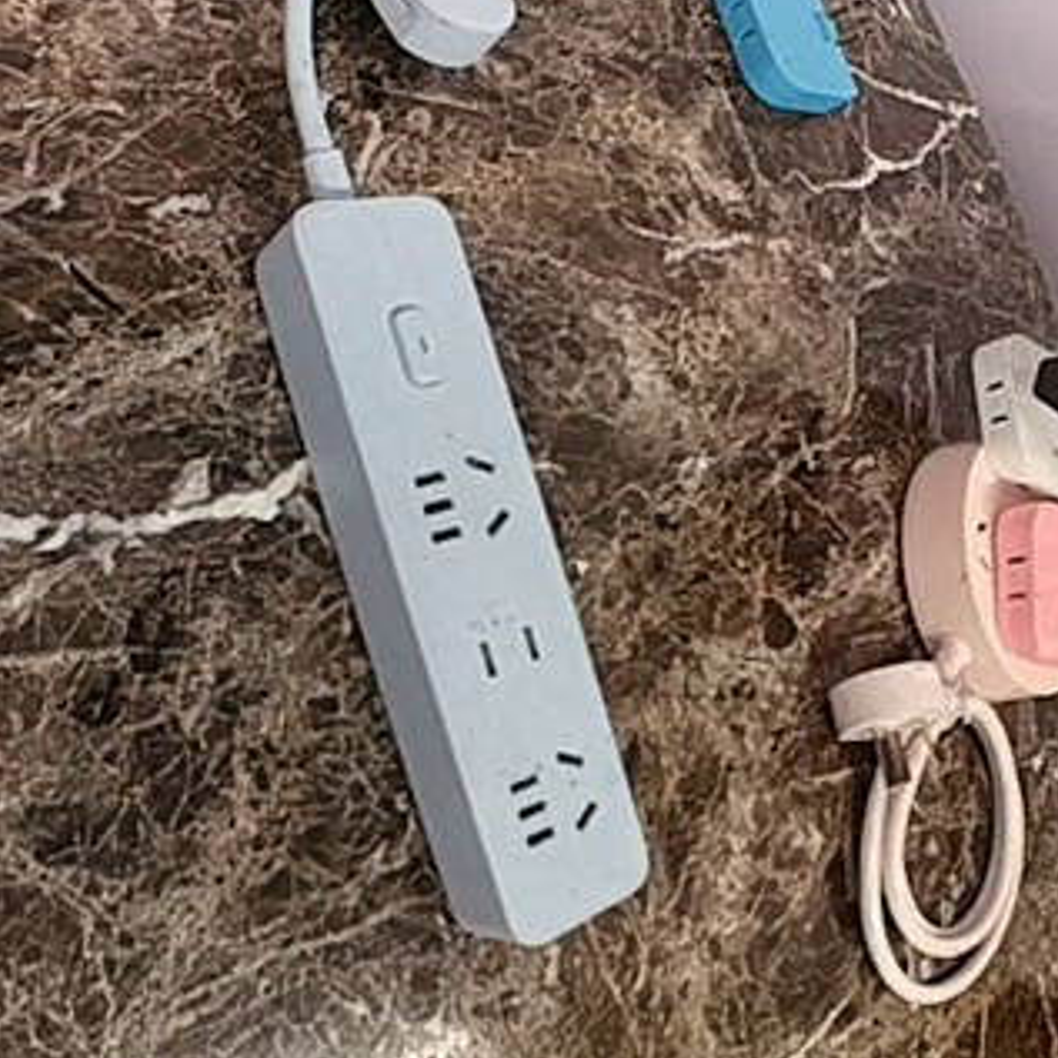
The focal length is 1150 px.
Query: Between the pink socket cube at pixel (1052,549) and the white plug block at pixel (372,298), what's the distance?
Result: ~26.9 cm
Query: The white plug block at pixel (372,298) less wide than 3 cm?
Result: No
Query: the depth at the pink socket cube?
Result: ~38.1 cm
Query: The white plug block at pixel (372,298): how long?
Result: ~17.2 cm
